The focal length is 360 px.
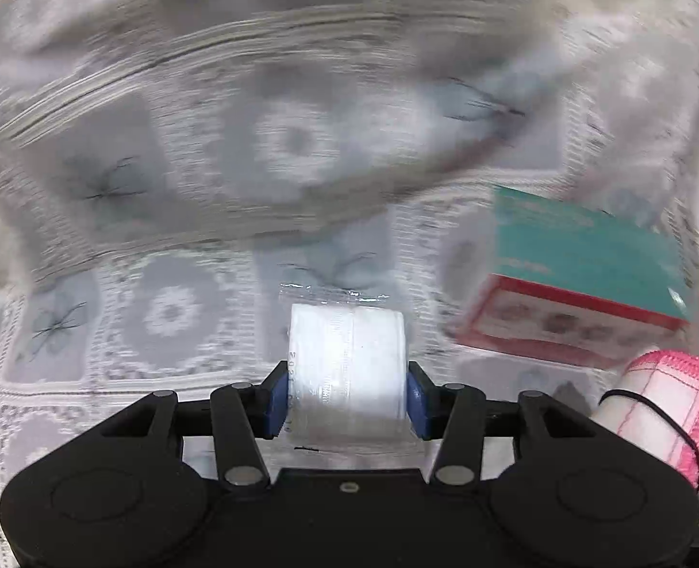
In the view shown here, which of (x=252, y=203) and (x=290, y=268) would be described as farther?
(x=290, y=268)

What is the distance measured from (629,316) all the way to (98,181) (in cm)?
32.0

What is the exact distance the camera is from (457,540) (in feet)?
0.145

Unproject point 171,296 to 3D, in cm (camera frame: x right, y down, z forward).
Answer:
(-13.8, 0.9, 25.3)

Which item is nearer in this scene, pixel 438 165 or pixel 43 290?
pixel 438 165

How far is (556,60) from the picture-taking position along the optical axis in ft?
0.546

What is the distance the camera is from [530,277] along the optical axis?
15.9cm

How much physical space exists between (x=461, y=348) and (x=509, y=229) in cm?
9.7

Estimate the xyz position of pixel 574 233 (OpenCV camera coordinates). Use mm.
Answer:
(124, -28, 168)

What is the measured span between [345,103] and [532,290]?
0.142 m

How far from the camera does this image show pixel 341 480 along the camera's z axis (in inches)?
2.40

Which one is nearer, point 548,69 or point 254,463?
point 254,463

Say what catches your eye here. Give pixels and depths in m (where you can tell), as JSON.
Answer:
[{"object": "lace tablecloth", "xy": [156, 319]}, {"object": "box", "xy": [579, 271], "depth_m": 0.158}]

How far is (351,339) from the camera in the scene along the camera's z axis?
0.137m

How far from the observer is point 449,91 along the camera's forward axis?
184 mm

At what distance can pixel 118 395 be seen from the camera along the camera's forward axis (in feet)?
0.679

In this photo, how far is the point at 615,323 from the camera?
0.552ft

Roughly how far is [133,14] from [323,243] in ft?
0.666
